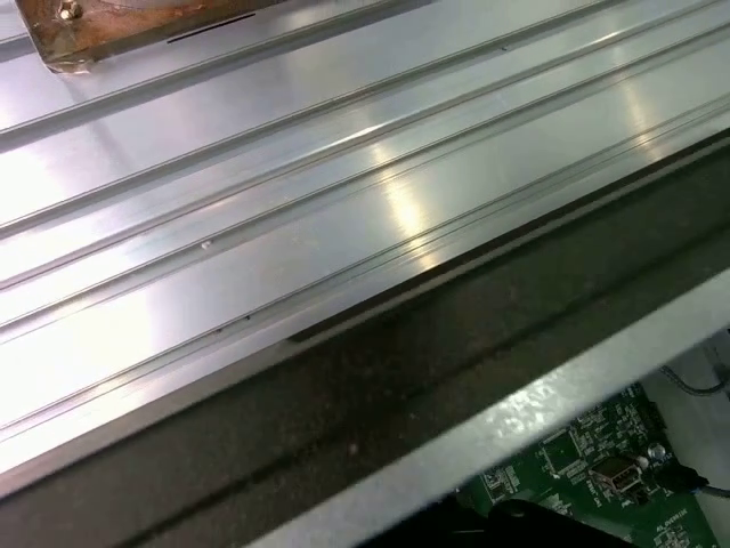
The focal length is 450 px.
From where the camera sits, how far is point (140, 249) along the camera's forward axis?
0.202m

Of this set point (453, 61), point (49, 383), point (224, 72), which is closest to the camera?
point (49, 383)

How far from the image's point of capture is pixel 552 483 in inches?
7.80

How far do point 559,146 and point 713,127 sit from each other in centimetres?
9.6

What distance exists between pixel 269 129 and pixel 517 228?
0.438ft

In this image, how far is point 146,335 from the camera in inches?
7.88

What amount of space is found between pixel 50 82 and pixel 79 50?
0.019 meters

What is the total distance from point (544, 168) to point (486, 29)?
0.081 metres

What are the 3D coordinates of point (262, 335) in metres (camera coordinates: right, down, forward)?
(-0.047, 0.026, 0.209)

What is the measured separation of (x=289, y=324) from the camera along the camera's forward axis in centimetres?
21.2

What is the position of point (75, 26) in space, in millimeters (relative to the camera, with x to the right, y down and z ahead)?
(-129, -113, 199)

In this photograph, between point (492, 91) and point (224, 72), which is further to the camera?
point (492, 91)

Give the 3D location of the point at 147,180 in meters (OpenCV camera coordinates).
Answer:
(-0.099, -0.045, 0.205)

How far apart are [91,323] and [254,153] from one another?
106mm

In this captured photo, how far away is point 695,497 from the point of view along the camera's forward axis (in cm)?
20.9

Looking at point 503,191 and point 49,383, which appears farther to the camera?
point 503,191

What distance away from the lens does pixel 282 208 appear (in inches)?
8.50

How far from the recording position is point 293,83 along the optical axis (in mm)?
221

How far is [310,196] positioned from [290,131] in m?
0.033

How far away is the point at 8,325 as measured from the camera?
0.192 metres

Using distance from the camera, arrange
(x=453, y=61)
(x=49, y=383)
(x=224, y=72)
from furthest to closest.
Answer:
1. (x=453, y=61)
2. (x=224, y=72)
3. (x=49, y=383)

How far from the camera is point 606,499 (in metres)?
0.201

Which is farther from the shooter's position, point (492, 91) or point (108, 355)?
point (492, 91)
